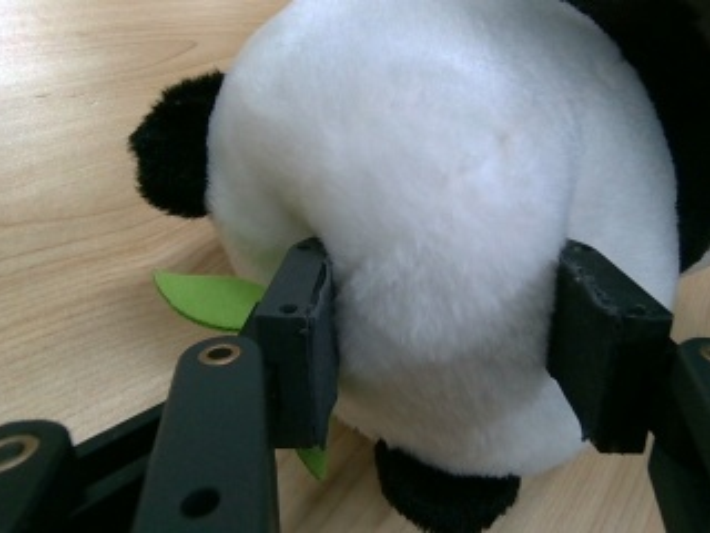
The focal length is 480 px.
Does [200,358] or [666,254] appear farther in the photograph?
[666,254]

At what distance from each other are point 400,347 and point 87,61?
19.2cm

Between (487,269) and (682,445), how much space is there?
3.6 centimetres

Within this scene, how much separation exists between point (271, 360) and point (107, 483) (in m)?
0.03

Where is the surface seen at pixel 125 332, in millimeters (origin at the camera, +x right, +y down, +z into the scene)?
(-67, 19, 146)

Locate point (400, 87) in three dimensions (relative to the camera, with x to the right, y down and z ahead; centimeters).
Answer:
(0.8, -3.1, 8.4)

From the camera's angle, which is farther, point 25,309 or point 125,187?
point 125,187

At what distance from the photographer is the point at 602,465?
0.17 metres

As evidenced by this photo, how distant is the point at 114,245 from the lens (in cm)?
16.1

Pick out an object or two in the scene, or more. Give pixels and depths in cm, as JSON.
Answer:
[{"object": "plush panda", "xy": [453, 223], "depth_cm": 7.9}]

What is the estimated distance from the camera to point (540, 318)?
82 mm

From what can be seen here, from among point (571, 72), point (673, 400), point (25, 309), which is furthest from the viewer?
point (25, 309)

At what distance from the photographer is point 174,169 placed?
116 millimetres

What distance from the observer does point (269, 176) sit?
9.6 cm

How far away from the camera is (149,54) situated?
0.22 metres

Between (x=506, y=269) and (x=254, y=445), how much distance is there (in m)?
0.05

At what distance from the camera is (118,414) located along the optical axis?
0.13m

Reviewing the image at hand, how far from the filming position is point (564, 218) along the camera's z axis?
8.3cm
